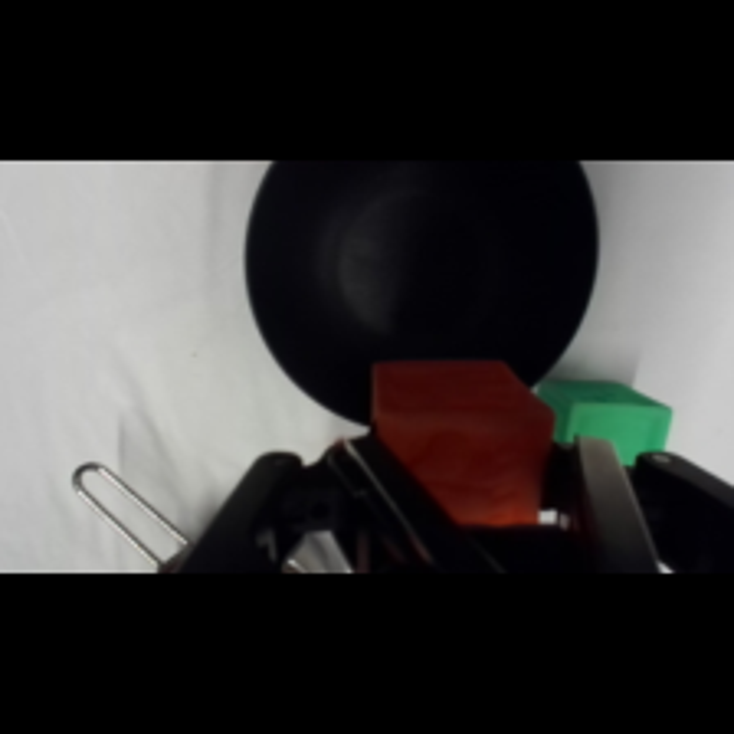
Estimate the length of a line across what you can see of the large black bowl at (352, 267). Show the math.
Real size: about 17.1 cm
Edge pixels: (250, 291), (591, 291)
Apparent size = 591 - 250 = 341 px
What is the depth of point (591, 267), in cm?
19.1
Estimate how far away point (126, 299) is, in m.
0.269
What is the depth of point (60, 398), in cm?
28.7
